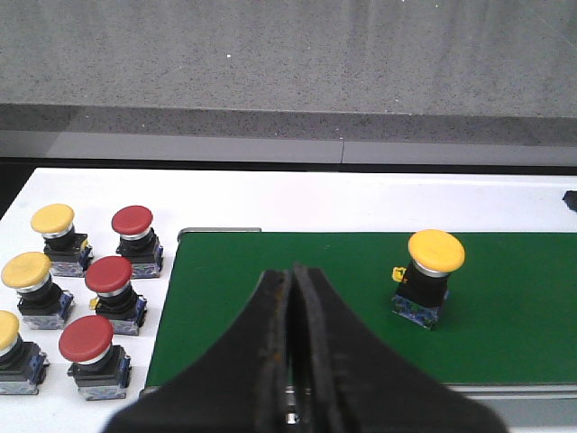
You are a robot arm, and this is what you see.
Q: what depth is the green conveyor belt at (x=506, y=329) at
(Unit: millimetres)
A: 349 millimetres
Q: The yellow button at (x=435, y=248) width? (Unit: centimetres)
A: 3.8 centimetres
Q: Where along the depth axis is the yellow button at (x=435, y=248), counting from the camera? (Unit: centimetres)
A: 32.0 centimetres
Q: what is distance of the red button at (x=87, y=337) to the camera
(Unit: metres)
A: 0.335 metres
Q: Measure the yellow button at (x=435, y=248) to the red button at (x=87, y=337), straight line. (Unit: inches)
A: 10.5 inches
